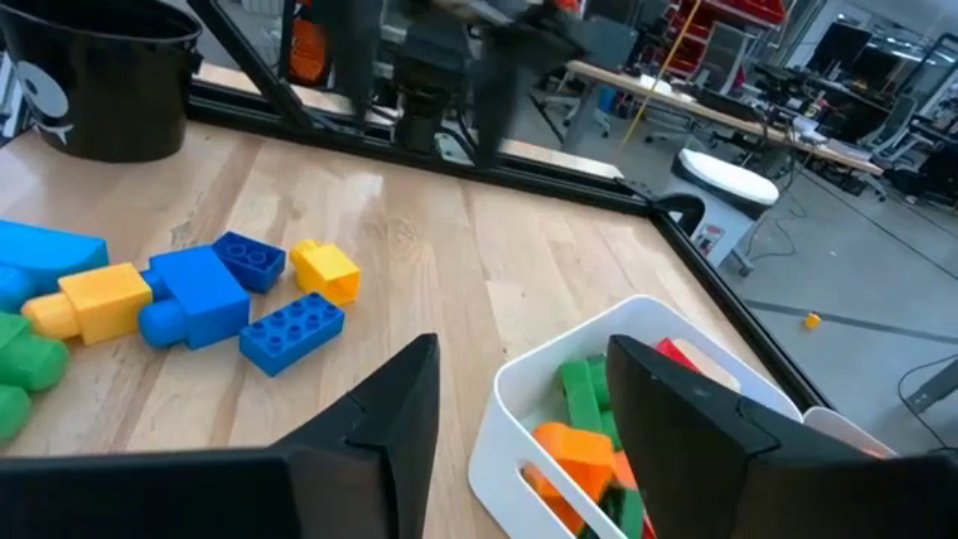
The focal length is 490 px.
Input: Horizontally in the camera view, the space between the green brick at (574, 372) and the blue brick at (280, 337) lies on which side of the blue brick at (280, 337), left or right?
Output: right
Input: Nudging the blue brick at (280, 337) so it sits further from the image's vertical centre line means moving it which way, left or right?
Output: left
